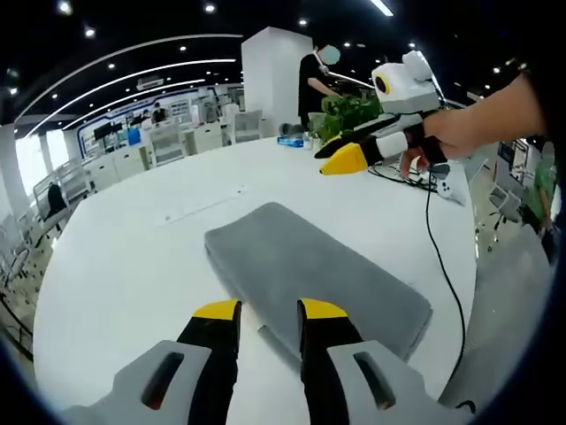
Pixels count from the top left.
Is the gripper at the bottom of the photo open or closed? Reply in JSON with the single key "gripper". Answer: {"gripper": "open"}
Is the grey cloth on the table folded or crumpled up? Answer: The grey cloth is neatly folded and lying flat.
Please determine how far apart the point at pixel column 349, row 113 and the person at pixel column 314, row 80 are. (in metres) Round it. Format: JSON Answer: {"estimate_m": 1.02}
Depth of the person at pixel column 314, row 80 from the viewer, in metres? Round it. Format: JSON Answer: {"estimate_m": 1.27}
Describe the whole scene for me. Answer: A folded grey cloth lies on a white table in a large, bright office with a dark ceiling and strip lights. A yellow-tipped gripper is in the foreground, and someone's arm reaches in from the right with a similar yellow-tipped device. A person in dark clothes stands beyond the table near some green leaves, with desks and cabinets further back.
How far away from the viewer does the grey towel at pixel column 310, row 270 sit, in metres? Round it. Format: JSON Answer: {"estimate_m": 0.27}
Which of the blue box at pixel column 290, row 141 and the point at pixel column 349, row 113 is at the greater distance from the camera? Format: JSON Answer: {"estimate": "blue box"}
